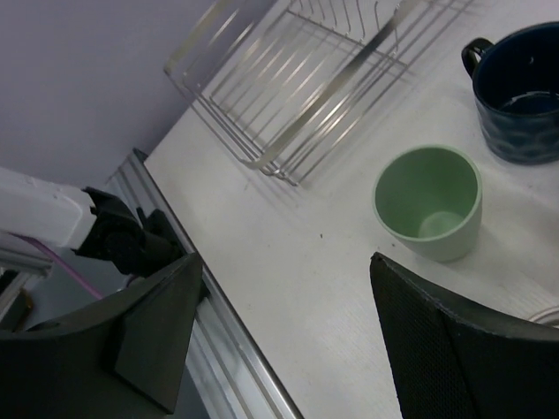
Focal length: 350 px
(1) Looking from the camera, how much further away is point (232, 315) than the matte mint green cup near (427, 201)?
Solution: 102mm
(2) Looking from the camera, how much further away is point (456, 67) than the glossy navy mug near (518, 89)?
Solution: 70mm
(3) Along the viewing direction, how far away is point (275, 306)?
Solution: 405mm
(4) Point (426, 73) or point (94, 391), farther from camera?
Solution: Point (426, 73)
(5) I need to know which is nearer the camera, point (324, 236) or point (405, 344).
Solution: Point (405, 344)
(6) Estimate how far the matte mint green cup near (427, 201) lies from the glossy navy mug near (518, 89) in the physical scene.
Solution: 140mm
